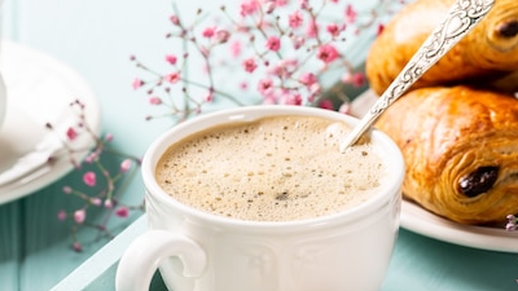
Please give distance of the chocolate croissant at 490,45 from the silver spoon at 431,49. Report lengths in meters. 0.062
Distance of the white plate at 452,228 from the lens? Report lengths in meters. 0.779
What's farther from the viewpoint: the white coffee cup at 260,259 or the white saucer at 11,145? white saucer
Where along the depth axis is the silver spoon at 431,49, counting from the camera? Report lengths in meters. 0.743
